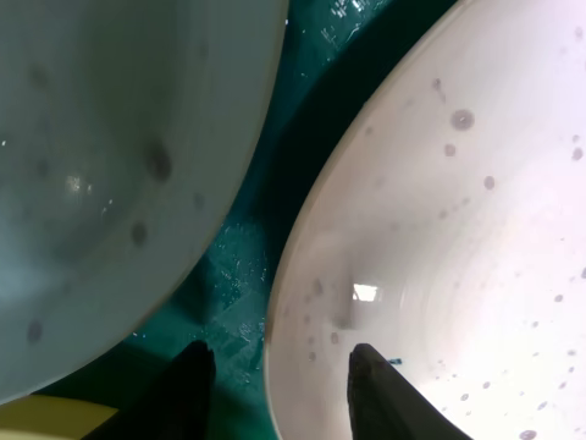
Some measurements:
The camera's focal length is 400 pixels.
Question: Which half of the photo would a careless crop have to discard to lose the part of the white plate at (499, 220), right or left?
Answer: Right.

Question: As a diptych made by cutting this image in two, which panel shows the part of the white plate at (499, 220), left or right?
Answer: Right.

